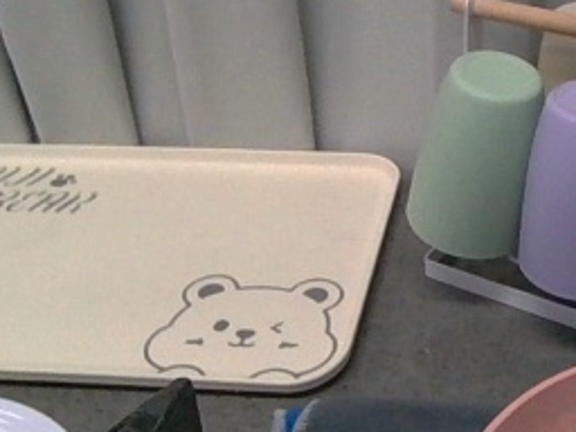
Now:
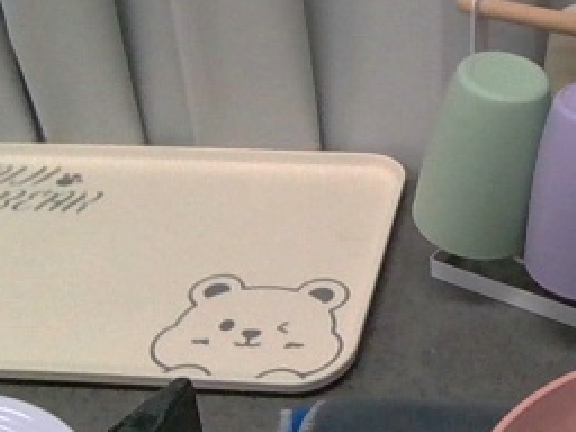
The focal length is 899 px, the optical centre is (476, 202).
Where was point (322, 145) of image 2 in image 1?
[316, 145]
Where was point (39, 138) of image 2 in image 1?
[33, 139]
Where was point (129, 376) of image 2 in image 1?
[122, 377]
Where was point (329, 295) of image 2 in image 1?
[323, 295]
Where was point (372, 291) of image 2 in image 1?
[366, 290]
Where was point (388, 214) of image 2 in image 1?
[382, 214]
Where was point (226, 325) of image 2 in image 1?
[219, 325]
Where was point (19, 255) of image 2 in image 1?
[12, 256]
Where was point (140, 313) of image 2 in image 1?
[134, 314]
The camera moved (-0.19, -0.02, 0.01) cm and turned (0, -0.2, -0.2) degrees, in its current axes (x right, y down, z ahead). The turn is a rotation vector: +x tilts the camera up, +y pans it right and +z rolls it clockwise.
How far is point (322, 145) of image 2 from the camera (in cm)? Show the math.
In image 1: (316, 145)
Lens distortion: small
With the camera's turn undone = (316, 145) rotated by (0, 0.2, 0.2) degrees = (319, 144)
Disparity in x = 319 - 322 = -3 px, too small to triangulate
Estimated depth: about 74.5 cm
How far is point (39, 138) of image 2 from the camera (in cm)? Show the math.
In image 1: (33, 139)
Lens distortion: small
With the camera's turn undone = (33, 139) rotated by (0, 0.2, 0.2) degrees = (37, 138)
Disparity in x = 37 - 39 = -2 px, too small to triangulate
Estimated depth: about 75.0 cm
